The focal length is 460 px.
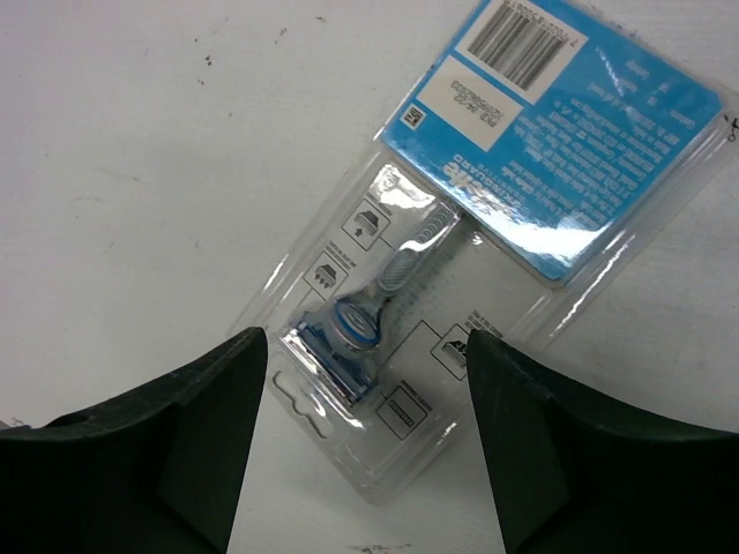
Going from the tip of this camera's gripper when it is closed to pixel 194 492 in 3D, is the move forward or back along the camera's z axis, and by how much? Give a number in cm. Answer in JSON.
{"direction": "back", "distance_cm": 6.0}

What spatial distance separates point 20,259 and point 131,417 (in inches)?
9.96

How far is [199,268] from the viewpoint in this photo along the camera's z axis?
217 mm

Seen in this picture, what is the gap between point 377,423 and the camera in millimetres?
184

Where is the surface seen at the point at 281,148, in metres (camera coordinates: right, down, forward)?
(-0.038, -0.056, 0.201)

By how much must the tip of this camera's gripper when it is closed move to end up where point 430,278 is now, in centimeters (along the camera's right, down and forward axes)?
(2.7, -1.7, 2.6)

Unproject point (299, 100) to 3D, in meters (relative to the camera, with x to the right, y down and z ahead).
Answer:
(-0.029, -0.076, 0.198)

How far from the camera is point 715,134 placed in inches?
5.63

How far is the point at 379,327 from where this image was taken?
0.18 m

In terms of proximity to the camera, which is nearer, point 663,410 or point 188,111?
point 663,410

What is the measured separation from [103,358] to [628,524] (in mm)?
253

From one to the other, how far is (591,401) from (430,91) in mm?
113

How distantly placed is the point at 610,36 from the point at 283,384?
175 mm

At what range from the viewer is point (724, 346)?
14.2 cm

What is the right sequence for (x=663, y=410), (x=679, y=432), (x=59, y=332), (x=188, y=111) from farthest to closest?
(x=59, y=332), (x=188, y=111), (x=663, y=410), (x=679, y=432)

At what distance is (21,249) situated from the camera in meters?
0.27

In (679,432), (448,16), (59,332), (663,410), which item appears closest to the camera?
(679,432)

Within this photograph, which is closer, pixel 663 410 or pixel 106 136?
pixel 663 410

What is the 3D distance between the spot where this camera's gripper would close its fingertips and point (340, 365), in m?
0.04

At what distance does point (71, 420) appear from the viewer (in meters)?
0.08

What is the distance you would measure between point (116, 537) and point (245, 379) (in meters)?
0.06

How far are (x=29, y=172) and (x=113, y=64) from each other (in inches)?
3.35

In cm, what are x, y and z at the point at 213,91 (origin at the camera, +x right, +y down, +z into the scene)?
(-7.3, -8.7, 21.5)

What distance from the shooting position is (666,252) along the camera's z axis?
14.8 centimetres

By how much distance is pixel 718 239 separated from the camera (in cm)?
14.3

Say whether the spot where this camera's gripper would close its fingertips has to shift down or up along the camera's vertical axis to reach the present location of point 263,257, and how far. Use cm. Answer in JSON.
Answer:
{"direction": "up", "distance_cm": 2.7}

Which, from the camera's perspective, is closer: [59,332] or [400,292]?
[400,292]
